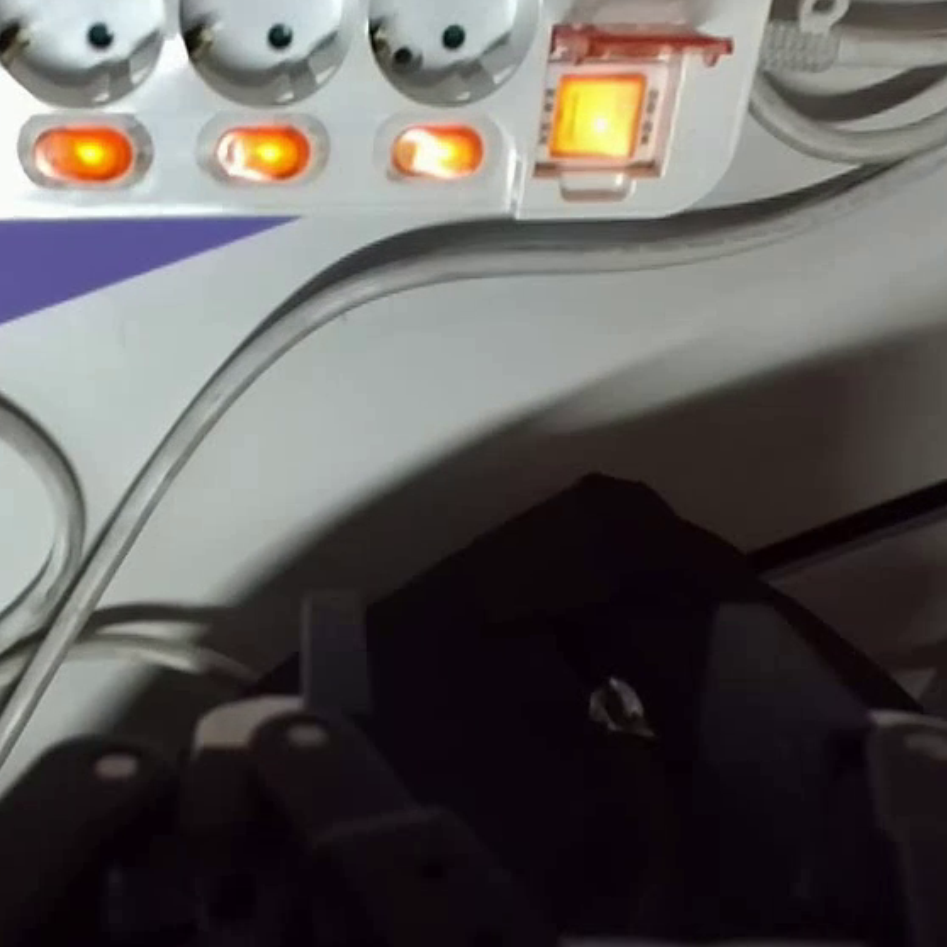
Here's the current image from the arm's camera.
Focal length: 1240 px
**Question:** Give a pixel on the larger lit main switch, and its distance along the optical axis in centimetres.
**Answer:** 593,116, 29.8 cm

